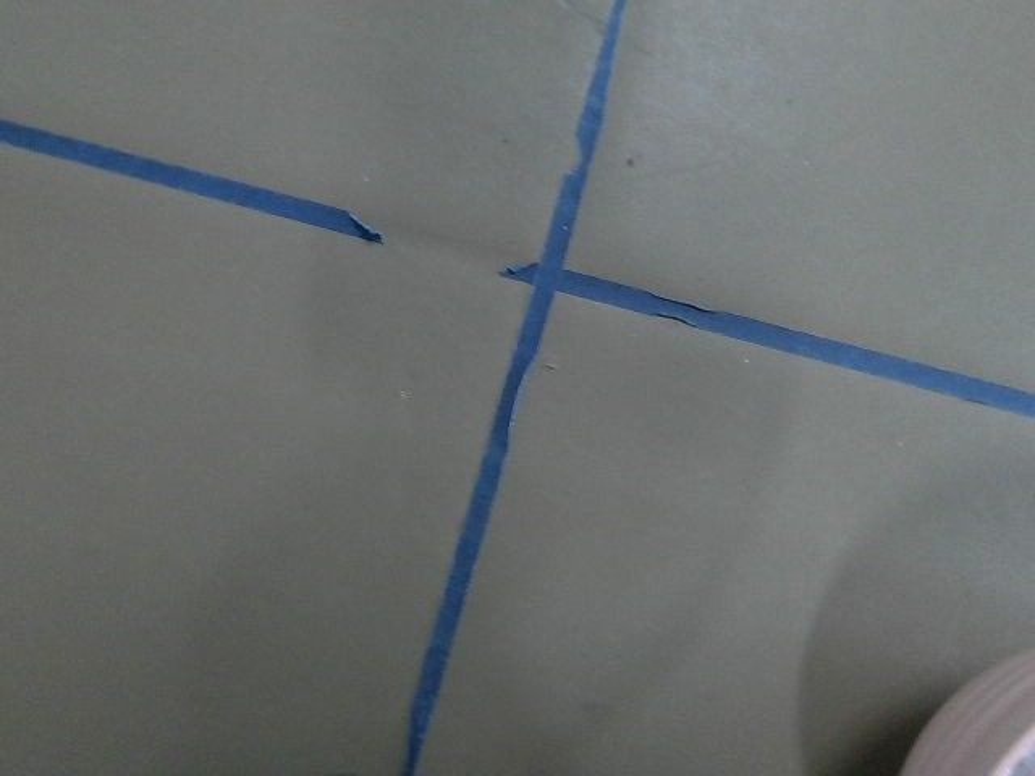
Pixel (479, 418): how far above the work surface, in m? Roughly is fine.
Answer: 0.00 m
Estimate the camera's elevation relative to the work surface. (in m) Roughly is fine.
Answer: 0.32 m
